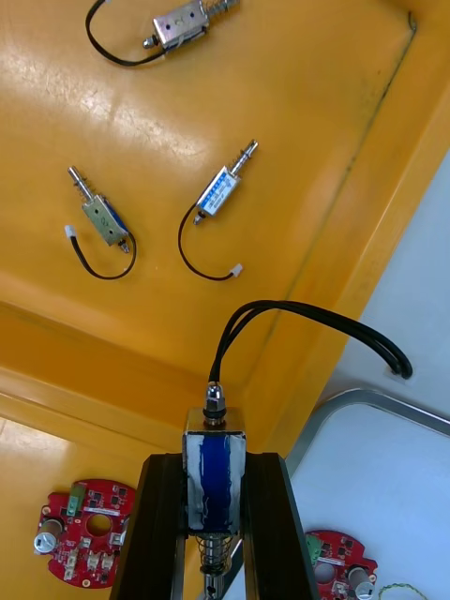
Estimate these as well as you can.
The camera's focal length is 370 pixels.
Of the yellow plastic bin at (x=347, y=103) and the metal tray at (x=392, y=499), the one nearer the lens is the yellow plastic bin.
